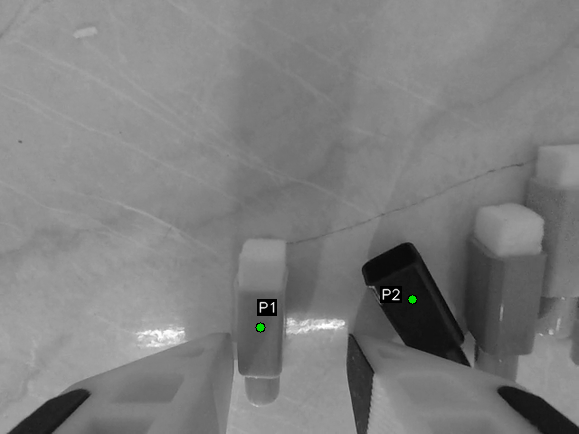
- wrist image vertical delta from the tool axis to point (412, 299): 2 centimetres up
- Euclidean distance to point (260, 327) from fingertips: 2 centimetres
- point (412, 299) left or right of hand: Right
